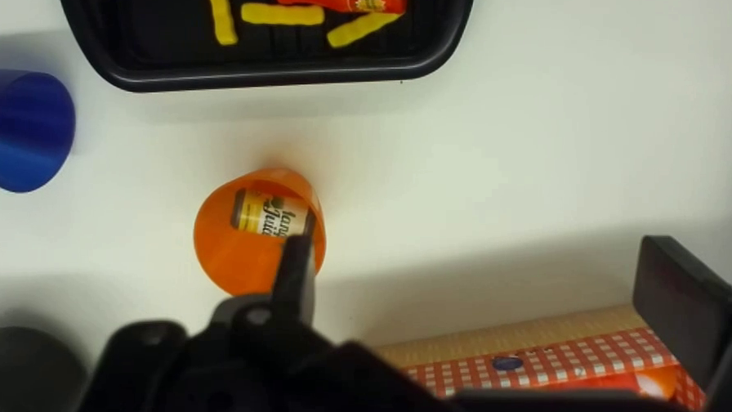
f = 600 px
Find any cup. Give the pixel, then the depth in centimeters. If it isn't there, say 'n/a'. (x=231, y=251), 37.0cm
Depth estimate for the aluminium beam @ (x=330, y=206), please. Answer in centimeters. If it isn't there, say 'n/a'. n/a
